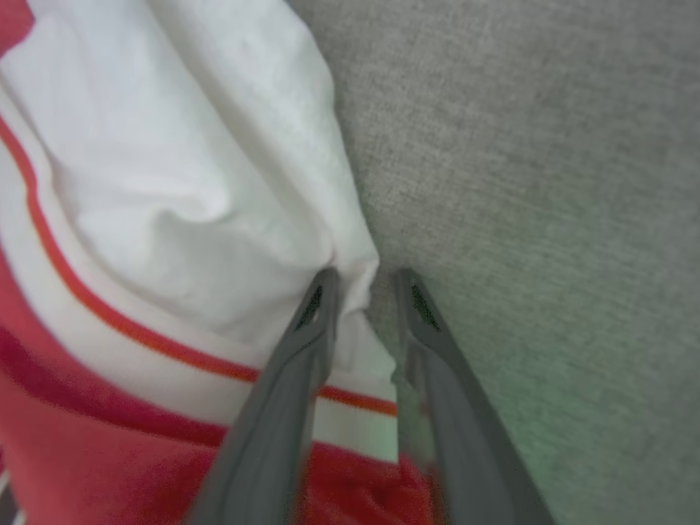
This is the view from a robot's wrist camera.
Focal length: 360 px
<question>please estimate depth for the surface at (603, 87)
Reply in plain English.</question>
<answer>The distance between the camera and the surface at (603, 87) comes out to 7.6 centimeters.</answer>
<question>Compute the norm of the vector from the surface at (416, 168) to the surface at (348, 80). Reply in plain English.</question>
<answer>The distance separating the surface at (416, 168) and the surface at (348, 80) is roughly 2.8 centimeters.</answer>
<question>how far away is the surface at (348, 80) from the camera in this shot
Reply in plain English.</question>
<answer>The distance between the lens and the surface at (348, 80) is 8.9 centimeters.</answer>
